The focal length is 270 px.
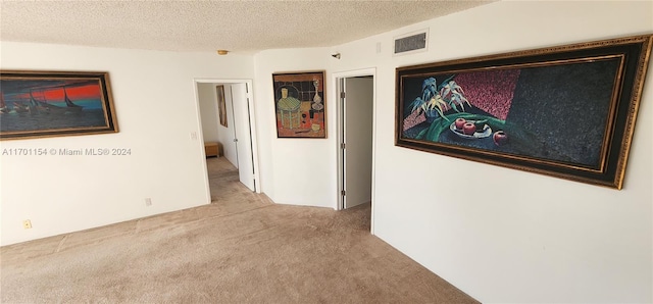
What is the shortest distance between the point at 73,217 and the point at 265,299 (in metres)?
2.91

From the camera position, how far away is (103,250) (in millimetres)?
2914

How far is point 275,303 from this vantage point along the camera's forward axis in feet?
7.04

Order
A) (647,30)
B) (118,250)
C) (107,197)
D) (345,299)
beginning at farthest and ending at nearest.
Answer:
(107,197) → (118,250) → (345,299) → (647,30)

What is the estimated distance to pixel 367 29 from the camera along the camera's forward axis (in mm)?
2504

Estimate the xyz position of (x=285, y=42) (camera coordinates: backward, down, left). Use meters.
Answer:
(-3.13, -1.29, 0.49)

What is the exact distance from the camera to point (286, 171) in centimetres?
399

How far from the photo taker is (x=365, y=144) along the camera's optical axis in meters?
3.87

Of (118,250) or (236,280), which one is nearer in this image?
(236,280)

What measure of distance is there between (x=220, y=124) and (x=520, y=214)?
22.0 ft

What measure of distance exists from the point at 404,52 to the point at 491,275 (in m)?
1.98

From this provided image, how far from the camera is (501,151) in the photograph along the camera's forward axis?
1799 millimetres

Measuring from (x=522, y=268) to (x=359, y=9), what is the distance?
7.11 ft

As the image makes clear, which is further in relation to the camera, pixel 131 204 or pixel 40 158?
pixel 131 204

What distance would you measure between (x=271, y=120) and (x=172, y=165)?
60.4 inches

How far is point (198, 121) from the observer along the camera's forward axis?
12.5 feet

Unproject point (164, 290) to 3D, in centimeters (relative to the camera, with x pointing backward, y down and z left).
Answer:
(-230, 120, 140)

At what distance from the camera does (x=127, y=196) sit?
140 inches

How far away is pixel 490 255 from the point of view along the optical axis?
6.59ft

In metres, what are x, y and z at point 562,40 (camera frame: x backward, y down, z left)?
(-1.48, -0.62, -1.32)

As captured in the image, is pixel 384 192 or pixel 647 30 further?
pixel 384 192

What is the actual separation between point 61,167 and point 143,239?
1301 mm

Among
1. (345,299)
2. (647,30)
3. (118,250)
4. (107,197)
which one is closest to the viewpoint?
(647,30)
